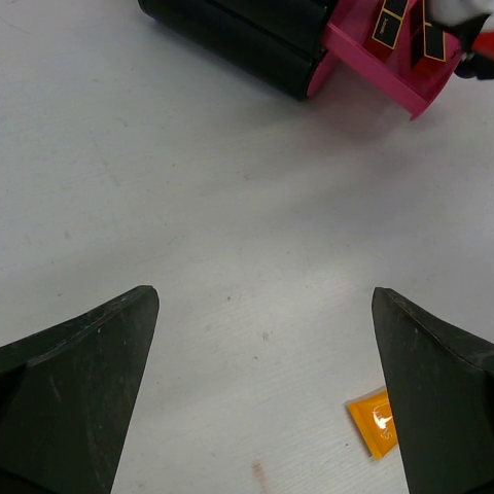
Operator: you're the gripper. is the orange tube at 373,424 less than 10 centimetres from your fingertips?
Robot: No.
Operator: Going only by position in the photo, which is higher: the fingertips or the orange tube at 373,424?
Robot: The fingertips.
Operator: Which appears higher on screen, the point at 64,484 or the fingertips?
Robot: The fingertips.
